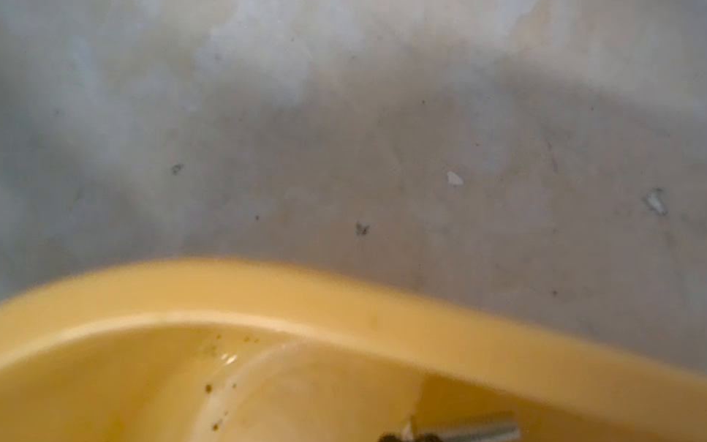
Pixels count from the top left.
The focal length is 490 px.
What distance separates the spot at pixel (615, 233) from the camera?
A: 0.543 meters
B: 0.182 meters
C: 0.314 meters
D: 0.105 meters
D
What distance separates the spot at pixel (141, 112) from the camera?
A: 0.215 meters
B: 0.113 meters
B
What distance separates the spot at pixel (148, 99) from the camera?
A: 0.484 meters
B: 0.055 meters
C: 0.234 meters
D: 0.113 meters
D
What distance separates the spot at pixel (242, 25) from the camera?
A: 0.052 meters
B: 0.112 meters
C: 0.242 meters
B
What distance separates the spot at pixel (395, 107) from the camera?
A: 0.225 meters
B: 0.109 meters
C: 0.157 meters
D: 0.324 meters
B
What distance separates the spot at pixel (636, 125) from the camera?
A: 0.234 meters
B: 0.105 meters
C: 0.157 meters
B
